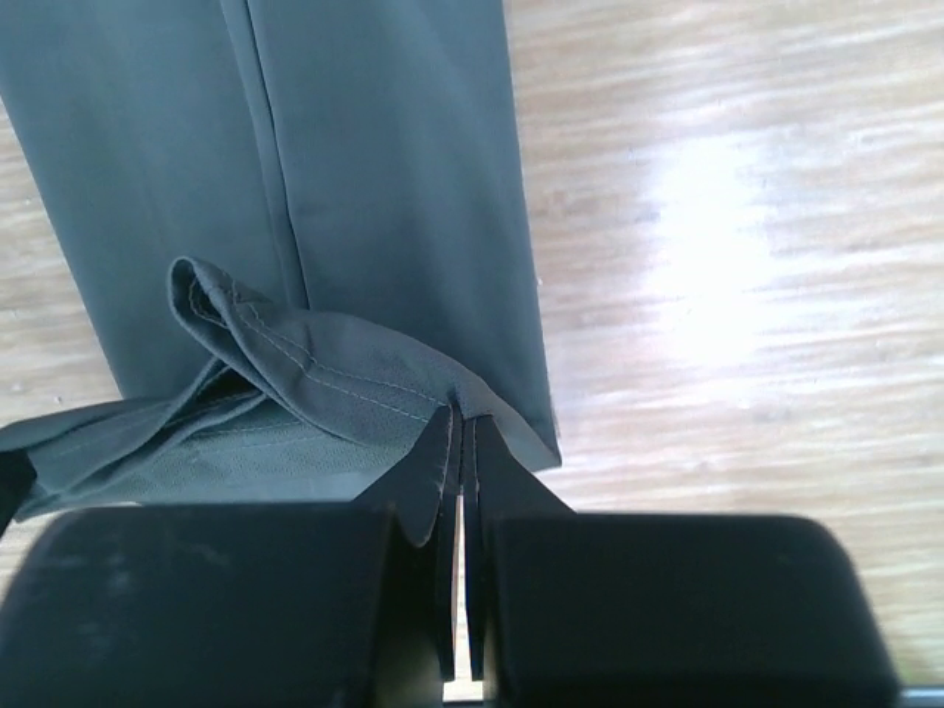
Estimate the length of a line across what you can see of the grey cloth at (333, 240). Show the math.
Physical span ≈ 19.9 cm
Endpoints: (66, 254), (527, 231)
Span in the image = sqrt((527 - 66)^2 + (254 - 231)^2) = 462 px
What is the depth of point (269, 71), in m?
0.217
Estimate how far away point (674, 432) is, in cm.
25.1
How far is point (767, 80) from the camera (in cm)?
20.5
